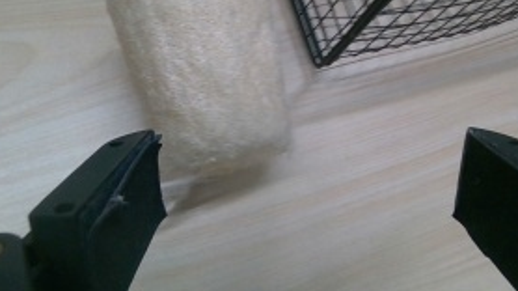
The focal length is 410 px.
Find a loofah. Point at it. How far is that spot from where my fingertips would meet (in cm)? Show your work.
Where the fingertips would meet: pixel (304, 153), depth ≈ 11.4 cm
Loofah: pixel (187, 4), depth ≈ 14.2 cm
Forward = object depth - fingertip depth = 14.2 - 11.4 = 2.8 cm
Right of the fingertips ≈ -3.9 cm
Down from the fingertips ≈ -5.1 cm
Total distance = √(forward² + right² + down²) = √(2.8² + (-3.9)² + (-5.1)²) = 7.0 cm
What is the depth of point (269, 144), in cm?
14.8
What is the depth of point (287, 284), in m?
0.188
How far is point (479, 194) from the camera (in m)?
0.090
